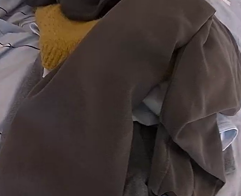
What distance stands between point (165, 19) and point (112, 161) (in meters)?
0.17

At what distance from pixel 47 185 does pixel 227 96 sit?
9.97 inches

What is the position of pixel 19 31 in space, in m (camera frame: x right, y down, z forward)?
(-0.172, -0.124, 0.337)

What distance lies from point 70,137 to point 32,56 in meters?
0.17

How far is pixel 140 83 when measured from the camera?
0.21 m

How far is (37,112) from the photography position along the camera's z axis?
20.9cm

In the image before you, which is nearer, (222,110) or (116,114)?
(116,114)

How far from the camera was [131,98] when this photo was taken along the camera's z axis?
8.05 inches

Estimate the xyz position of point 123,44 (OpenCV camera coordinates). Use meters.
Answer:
(0.004, -0.053, 0.206)

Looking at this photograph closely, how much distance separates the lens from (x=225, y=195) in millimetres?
266

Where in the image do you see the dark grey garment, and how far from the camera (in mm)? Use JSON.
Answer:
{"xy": [74, 148], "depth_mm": 196}

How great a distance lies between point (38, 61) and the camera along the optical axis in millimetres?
292

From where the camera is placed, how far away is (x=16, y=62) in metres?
0.28

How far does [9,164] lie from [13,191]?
1.13 inches

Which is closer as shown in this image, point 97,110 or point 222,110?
point 97,110

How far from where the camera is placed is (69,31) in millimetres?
283

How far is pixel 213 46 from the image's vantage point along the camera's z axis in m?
0.27
